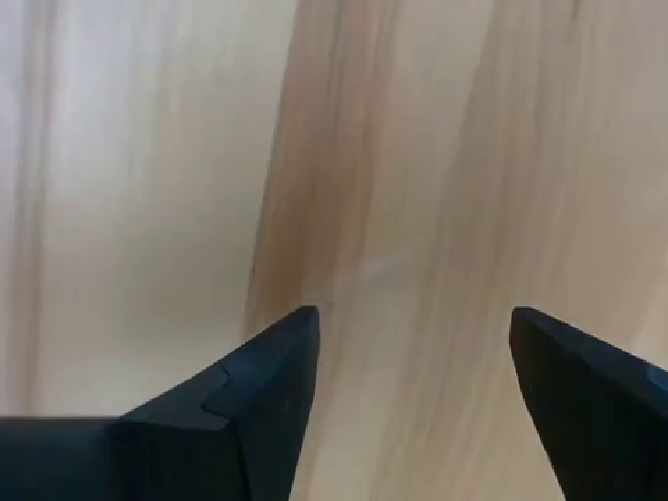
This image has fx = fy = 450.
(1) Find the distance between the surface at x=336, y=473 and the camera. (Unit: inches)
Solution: 5.3 in.
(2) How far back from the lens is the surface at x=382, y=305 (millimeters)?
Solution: 122 mm.
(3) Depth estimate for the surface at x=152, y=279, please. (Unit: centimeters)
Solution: 10.4 cm.
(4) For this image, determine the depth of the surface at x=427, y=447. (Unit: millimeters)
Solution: 141 mm.
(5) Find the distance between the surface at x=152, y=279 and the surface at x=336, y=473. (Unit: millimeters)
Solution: 79 mm.
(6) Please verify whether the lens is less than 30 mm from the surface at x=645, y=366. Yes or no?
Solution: No.
